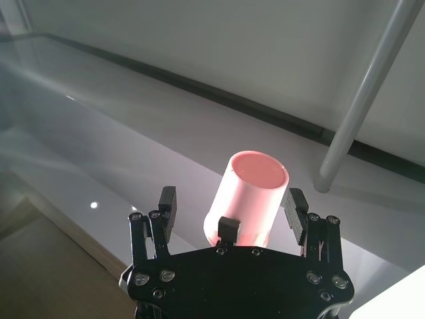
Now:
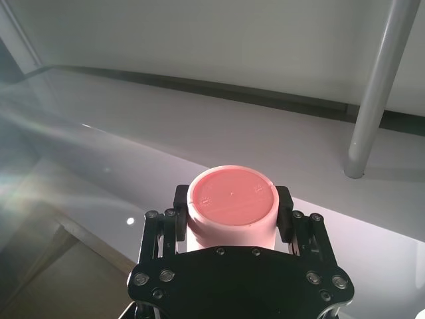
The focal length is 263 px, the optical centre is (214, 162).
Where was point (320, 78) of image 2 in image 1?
[306, 101]
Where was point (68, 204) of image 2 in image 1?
[37, 176]
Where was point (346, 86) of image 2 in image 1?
[327, 113]
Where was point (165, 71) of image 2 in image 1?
[163, 64]
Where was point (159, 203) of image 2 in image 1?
[135, 189]
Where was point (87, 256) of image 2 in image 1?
[49, 231]
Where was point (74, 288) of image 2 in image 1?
[30, 261]
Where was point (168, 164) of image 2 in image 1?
[155, 153]
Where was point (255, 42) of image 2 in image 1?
[255, 57]
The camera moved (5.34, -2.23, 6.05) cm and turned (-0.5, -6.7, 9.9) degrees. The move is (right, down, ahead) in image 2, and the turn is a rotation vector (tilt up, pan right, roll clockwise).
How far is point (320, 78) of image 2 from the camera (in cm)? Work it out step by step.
Same point in image 1: (306, 101)
Lens distortion: small
Corrected for the turn = (306, 101) rotated by (0.5, 6.7, -9.9) degrees = (329, 77)
Shift in x = 329 - 320 = 9 px, too small to triangulate
Depth ≈ 80.7 cm
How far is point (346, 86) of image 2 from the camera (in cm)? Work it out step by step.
Same point in image 1: (327, 113)
Lens distortion: small
Corrected for the turn = (327, 113) rotated by (0.5, 6.7, -9.9) degrees = (354, 85)
Shift in x = 354 - 346 = 8 px, too small to triangulate
Depth ≈ 78.1 cm
